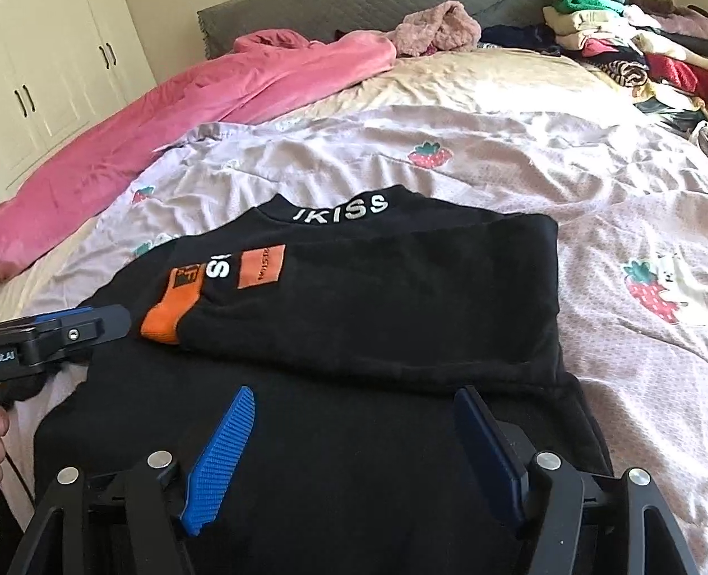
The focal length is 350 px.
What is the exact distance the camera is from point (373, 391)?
7.78 inches

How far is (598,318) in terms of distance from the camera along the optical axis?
0.649ft

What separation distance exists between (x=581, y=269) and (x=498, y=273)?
0.077m

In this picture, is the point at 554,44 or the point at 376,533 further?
the point at 554,44

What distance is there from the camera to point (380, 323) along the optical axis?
231mm

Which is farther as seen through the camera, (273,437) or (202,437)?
(273,437)

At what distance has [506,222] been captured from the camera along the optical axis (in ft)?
0.854

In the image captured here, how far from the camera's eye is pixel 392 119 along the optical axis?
0.519 meters

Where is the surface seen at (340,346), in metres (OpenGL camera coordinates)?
(-0.009, -0.038, -0.221)

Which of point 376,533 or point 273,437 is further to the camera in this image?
point 273,437

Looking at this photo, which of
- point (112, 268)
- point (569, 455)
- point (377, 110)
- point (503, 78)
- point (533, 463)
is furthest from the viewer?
point (503, 78)

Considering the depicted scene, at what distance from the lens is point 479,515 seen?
0.127 meters

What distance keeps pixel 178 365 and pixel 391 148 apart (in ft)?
1.206

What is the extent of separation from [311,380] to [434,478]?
0.323 feet

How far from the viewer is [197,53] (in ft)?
6.314

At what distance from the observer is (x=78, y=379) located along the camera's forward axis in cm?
25.3

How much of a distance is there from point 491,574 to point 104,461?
24.7cm

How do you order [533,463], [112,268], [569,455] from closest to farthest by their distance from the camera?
[533,463]
[569,455]
[112,268]

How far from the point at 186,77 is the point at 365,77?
63.4cm

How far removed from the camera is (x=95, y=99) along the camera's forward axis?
1660mm

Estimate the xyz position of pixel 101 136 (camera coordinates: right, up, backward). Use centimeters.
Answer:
(-89.9, 55.5, -90.0)

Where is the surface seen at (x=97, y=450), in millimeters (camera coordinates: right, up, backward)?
(-186, -115, -176)

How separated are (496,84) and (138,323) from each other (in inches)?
35.15
